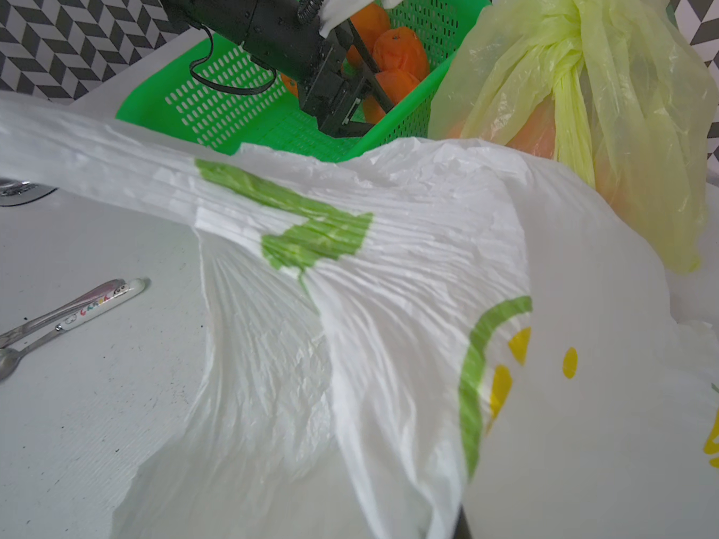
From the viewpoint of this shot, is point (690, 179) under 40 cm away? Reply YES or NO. YES
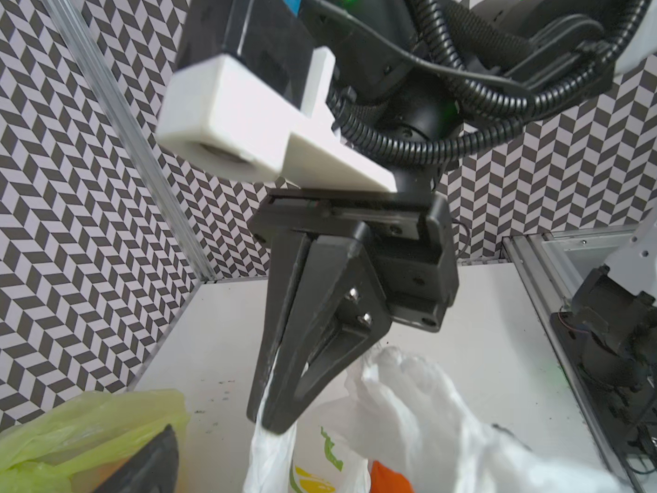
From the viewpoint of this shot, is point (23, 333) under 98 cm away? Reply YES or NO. YES
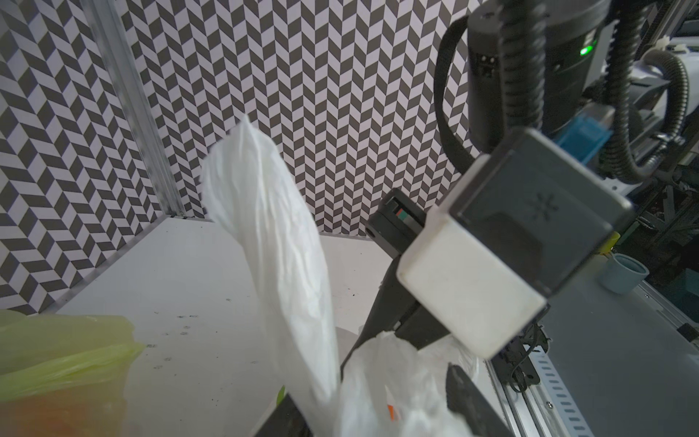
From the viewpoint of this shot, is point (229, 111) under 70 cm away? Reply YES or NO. YES
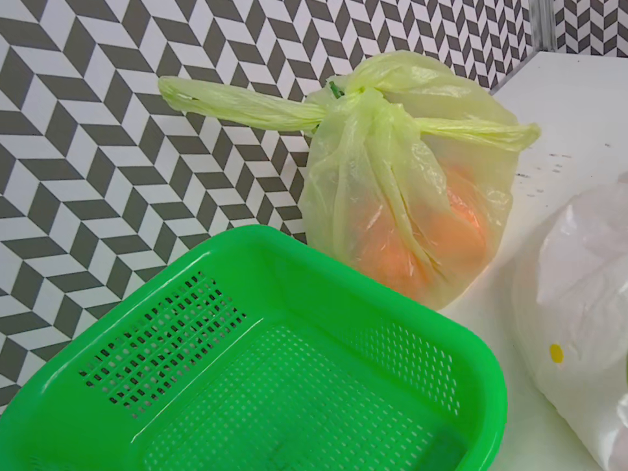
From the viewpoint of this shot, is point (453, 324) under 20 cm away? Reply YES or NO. NO
